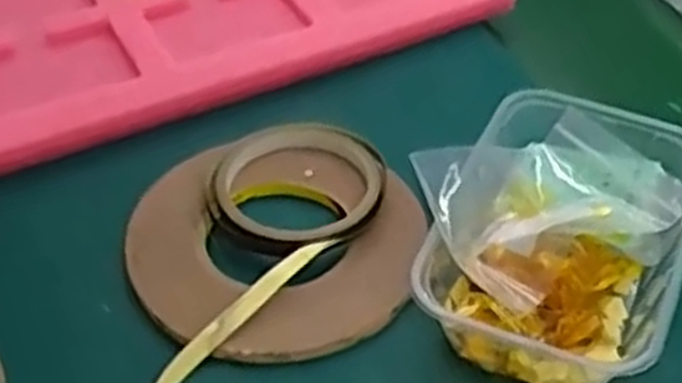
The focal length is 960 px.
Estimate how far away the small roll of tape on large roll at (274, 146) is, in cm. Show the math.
Endpoints: (208, 188), (383, 188)
Actual span ≈ 9.6 cm
Apparent span = 383 - 208 = 175 px
Distance from the camera = focal length * actual span / apparent span = 960 * 9.6 / 175 = 52.7 cm
